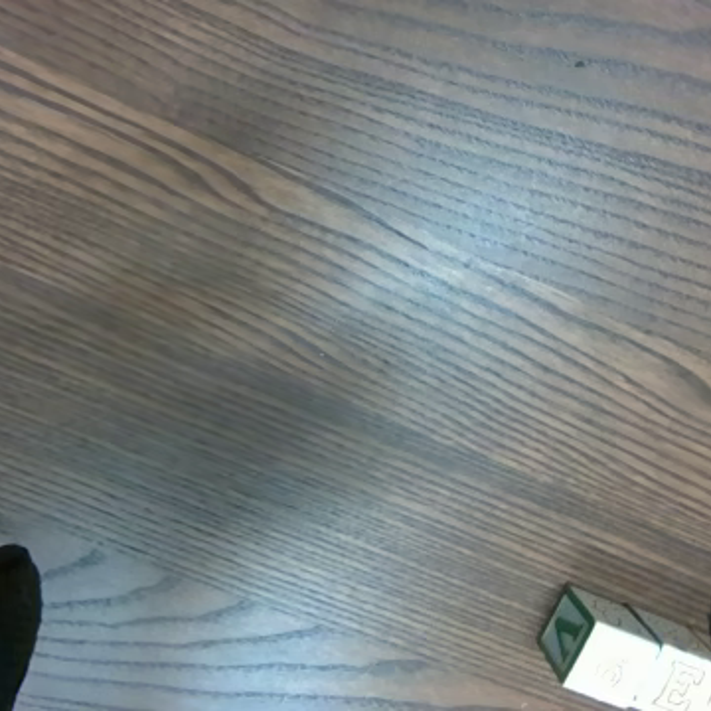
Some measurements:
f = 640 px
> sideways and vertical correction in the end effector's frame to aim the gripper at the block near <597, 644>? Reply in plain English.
The sideways and vertical offset from the gripper's axis to the block near <597, 644> is 0.09m to the right and 0.13m down.
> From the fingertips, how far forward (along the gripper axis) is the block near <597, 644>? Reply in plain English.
The approach-axis offset between the TCP and the block near <597, 644> is 0.10m.
